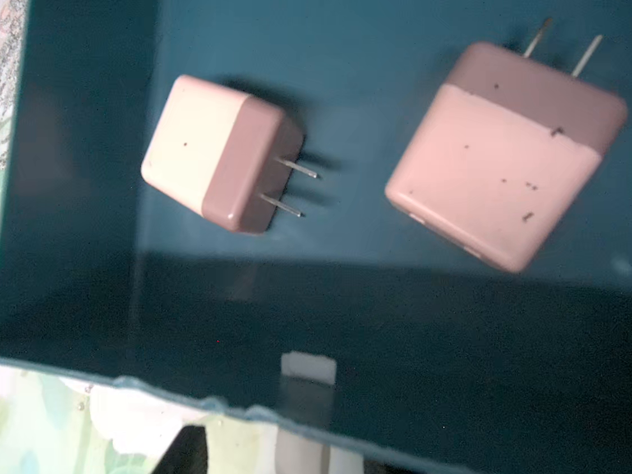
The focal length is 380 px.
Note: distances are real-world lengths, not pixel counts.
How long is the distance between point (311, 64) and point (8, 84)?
0.610 ft

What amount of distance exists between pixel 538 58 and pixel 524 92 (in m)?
0.03

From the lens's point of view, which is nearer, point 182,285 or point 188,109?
point 188,109

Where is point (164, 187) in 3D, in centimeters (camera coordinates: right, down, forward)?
(-5.2, -1.6, 12.3)

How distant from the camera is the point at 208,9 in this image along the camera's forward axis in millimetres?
149

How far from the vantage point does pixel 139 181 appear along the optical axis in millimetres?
151

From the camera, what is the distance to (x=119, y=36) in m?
0.13

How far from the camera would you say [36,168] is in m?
0.11

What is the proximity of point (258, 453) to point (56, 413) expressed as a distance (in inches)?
4.03

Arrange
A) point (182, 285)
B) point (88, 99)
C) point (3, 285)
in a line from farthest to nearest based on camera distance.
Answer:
point (182, 285) > point (88, 99) > point (3, 285)

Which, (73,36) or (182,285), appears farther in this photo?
(182,285)

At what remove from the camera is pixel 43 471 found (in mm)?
164

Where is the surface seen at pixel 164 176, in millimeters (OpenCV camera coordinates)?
(-52, -19, 122)

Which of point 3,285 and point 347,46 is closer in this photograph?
point 3,285

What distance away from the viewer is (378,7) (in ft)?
0.44

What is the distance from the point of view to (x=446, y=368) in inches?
4.95

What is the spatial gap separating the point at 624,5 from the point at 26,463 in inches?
11.17

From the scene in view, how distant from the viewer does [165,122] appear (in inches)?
4.87

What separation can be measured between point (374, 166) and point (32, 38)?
115mm

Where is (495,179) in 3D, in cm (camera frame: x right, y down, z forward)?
(4.4, -1.4, 10.1)

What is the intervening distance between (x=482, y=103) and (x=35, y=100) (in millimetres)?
130

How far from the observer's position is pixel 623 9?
0.392ft

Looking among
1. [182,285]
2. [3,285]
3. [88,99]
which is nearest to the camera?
[3,285]
